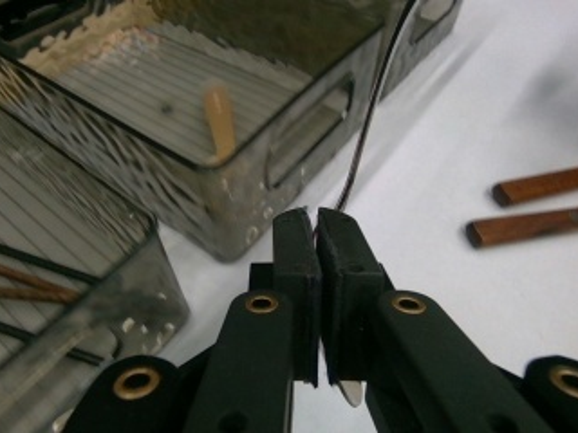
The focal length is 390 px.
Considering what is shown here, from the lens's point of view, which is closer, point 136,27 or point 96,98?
point 96,98

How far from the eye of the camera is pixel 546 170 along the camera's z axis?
0.857ft

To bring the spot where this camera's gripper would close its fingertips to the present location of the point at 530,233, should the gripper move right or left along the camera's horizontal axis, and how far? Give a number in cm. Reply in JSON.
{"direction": "right", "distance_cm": 12.8}

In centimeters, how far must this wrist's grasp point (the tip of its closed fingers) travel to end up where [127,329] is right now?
8.9

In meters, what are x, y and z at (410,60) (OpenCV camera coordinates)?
(0.095, -0.122, 0.308)

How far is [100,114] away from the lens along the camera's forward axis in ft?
0.587

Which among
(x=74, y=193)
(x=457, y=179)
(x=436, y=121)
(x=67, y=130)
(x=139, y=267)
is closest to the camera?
(x=139, y=267)

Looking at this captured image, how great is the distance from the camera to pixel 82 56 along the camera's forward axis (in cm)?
33.6

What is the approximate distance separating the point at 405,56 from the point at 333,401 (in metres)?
0.242

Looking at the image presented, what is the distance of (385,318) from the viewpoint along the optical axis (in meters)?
0.069

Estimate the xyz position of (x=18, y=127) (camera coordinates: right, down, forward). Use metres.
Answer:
(-0.132, -0.044, 0.185)

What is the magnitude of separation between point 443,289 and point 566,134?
167mm

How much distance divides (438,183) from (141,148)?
0.590 ft

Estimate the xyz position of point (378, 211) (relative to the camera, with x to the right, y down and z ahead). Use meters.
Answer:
(0.054, -0.003, 0.239)

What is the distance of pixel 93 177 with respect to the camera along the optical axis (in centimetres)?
15.3

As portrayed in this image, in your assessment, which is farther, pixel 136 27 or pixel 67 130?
pixel 136 27

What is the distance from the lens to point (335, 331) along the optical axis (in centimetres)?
8.2

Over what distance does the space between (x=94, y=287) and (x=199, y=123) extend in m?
0.182

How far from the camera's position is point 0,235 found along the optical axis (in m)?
0.223

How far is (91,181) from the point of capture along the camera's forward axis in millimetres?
159

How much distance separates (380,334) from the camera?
0.230 ft

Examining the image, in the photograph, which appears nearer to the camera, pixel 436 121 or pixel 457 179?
pixel 457 179

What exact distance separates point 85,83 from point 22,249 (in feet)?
0.531

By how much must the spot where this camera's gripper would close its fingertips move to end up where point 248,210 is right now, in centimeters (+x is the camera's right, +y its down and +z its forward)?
(-2.7, -1.1, 8.4)

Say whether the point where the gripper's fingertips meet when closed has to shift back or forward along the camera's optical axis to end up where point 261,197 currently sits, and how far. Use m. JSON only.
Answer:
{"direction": "forward", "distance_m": 0.088}

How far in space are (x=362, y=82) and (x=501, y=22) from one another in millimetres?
227

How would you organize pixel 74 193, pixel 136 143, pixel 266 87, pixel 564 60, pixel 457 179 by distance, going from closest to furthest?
pixel 136 143 < pixel 74 193 < pixel 457 179 < pixel 266 87 < pixel 564 60
